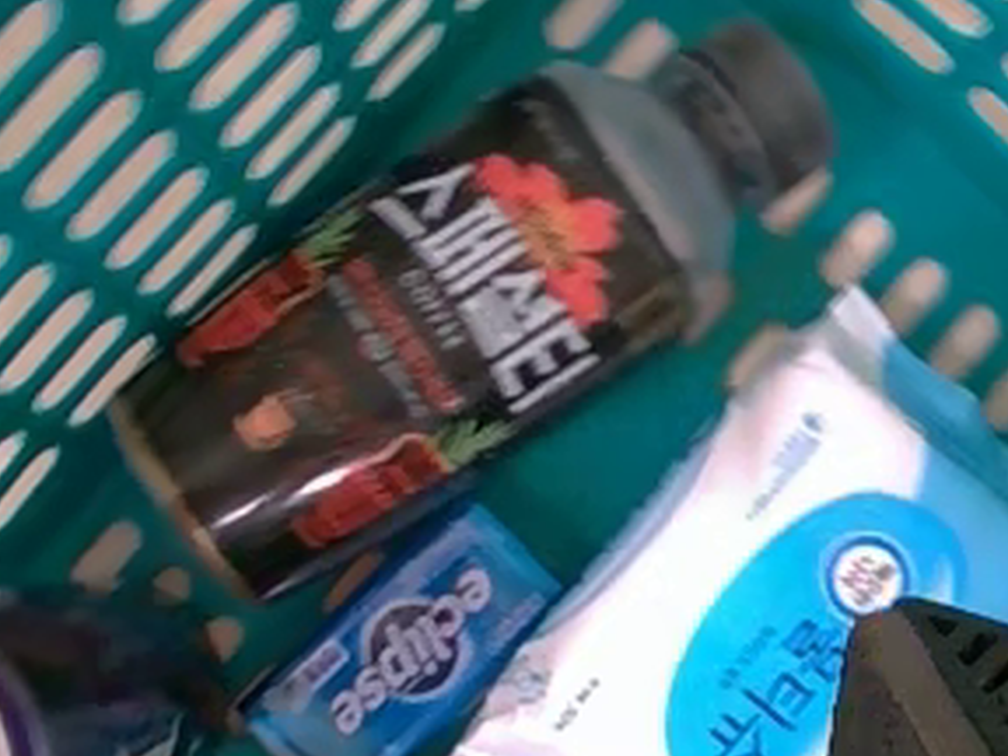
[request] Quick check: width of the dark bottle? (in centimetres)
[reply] 6.0cm
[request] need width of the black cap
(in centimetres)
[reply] 3.6cm
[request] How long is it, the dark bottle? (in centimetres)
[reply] 16.0cm
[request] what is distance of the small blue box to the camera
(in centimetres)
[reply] 32.1cm
